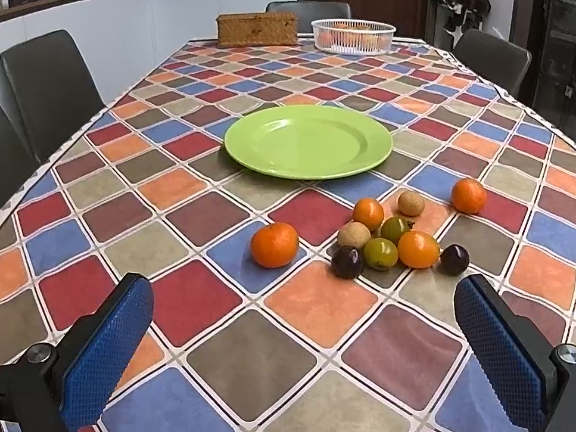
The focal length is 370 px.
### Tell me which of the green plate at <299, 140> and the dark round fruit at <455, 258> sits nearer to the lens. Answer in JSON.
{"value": "dark round fruit"}

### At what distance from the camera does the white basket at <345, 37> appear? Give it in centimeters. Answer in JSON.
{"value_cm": 100.4}

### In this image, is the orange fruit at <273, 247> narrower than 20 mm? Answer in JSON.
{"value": false}

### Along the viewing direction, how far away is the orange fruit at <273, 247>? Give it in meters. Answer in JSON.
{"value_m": 0.288}

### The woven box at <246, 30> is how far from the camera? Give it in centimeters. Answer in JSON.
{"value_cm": 107.6}

